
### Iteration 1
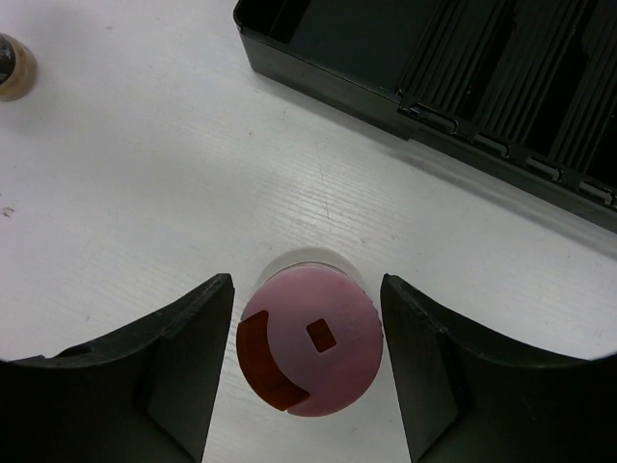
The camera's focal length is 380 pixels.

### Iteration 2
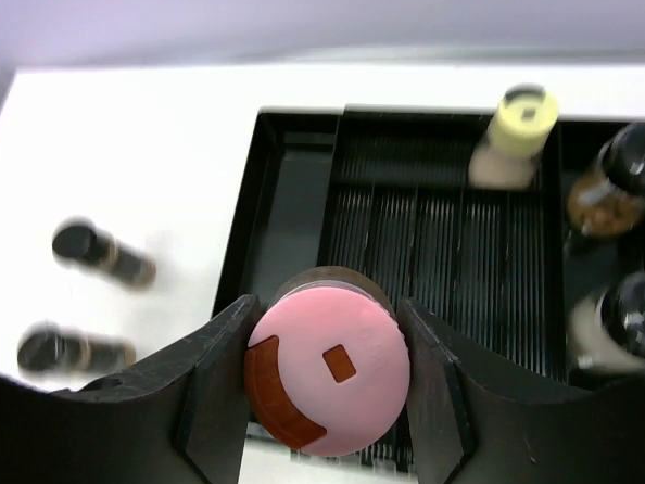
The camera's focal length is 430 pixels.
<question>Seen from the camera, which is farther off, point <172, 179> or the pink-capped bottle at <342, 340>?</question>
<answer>Point <172, 179>.</answer>
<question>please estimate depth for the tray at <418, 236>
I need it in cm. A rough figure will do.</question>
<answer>Approximately 42 cm.</answer>
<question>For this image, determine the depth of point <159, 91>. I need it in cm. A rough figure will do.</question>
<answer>Approximately 55 cm.</answer>

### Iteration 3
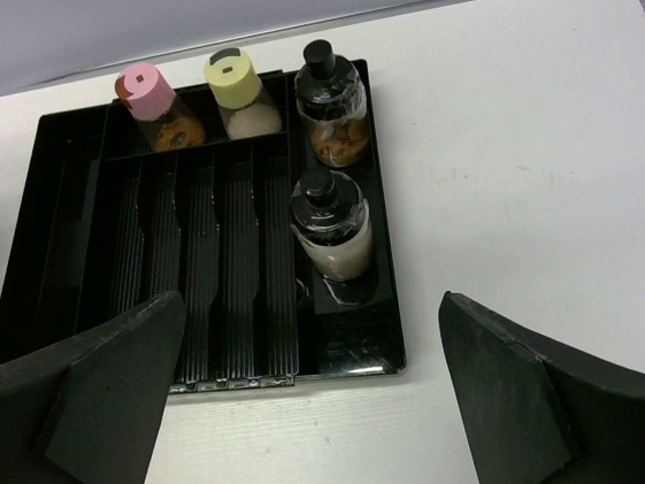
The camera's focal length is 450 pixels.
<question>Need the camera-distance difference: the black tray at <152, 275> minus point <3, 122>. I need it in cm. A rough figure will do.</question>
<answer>Approximately -13 cm.</answer>
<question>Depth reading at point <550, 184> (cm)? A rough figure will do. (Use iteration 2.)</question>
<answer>Approximately 40 cm.</answer>

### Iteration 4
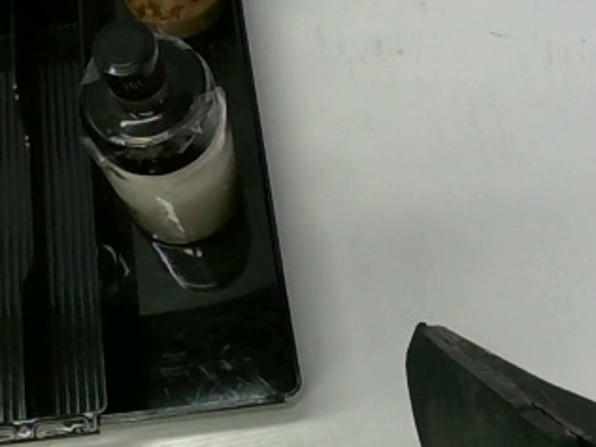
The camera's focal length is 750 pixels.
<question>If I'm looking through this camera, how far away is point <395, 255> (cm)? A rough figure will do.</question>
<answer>Approximately 40 cm.</answer>
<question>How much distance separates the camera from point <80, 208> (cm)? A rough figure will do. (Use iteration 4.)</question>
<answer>Approximately 39 cm.</answer>
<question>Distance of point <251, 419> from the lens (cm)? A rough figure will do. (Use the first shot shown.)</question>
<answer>Approximately 22 cm.</answer>

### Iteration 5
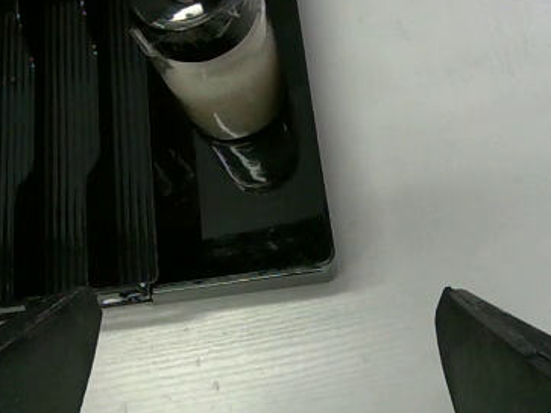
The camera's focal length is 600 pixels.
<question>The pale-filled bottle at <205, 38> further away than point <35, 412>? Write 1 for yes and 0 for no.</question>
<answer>1</answer>
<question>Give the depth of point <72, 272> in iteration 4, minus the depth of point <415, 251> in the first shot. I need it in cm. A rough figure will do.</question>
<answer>16 cm.</answer>
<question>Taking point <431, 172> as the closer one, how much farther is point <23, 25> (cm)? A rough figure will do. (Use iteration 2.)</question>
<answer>Approximately 12 cm.</answer>
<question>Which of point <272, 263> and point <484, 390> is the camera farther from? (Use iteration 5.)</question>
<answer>Point <272, 263>.</answer>
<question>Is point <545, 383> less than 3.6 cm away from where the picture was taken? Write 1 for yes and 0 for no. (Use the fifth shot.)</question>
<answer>0</answer>
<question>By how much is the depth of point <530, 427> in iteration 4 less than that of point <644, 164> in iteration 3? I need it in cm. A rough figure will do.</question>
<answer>35 cm.</answer>
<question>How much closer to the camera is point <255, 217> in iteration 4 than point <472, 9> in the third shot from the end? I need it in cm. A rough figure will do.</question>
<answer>15 cm.</answer>
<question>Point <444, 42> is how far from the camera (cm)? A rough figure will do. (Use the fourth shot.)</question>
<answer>Approximately 44 cm.</answer>
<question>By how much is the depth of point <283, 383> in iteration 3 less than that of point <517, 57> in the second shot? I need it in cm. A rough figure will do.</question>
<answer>13 cm.</answer>
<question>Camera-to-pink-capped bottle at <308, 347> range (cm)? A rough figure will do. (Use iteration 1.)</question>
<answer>Approximately 12 cm.</answer>
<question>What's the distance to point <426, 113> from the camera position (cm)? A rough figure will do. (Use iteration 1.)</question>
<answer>Approximately 18 cm.</answer>
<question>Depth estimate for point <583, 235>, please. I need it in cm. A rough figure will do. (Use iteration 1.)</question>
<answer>Approximately 22 cm.</answer>
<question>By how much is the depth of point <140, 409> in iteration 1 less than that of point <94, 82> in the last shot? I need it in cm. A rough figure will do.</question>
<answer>30 cm.</answer>
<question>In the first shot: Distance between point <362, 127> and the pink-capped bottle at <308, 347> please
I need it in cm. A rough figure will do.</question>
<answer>Approximately 15 cm.</answer>
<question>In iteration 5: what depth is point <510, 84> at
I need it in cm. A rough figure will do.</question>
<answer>Approximately 35 cm.</answer>
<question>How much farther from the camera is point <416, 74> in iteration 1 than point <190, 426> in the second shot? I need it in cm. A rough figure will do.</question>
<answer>14 cm.</answer>
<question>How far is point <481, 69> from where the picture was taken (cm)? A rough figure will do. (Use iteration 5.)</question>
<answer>Approximately 35 cm.</answer>
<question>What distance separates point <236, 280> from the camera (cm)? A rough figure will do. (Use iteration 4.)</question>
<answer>Approximately 39 cm.</answer>
